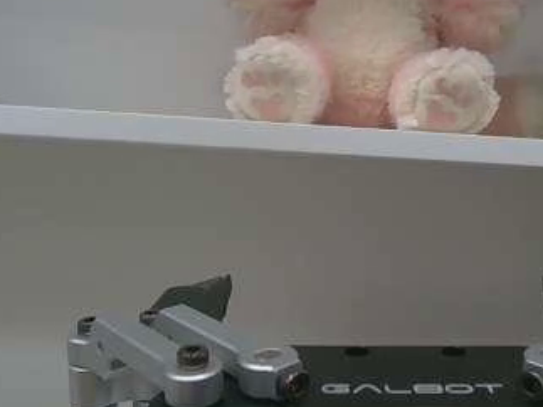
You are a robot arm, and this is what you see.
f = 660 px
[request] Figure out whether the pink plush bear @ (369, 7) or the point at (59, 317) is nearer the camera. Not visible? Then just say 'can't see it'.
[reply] The pink plush bear @ (369, 7)
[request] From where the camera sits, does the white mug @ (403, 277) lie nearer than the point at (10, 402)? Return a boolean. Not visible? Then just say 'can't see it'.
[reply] can't see it
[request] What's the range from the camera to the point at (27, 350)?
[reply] About 26.8 in
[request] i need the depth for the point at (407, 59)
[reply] About 19.9 in
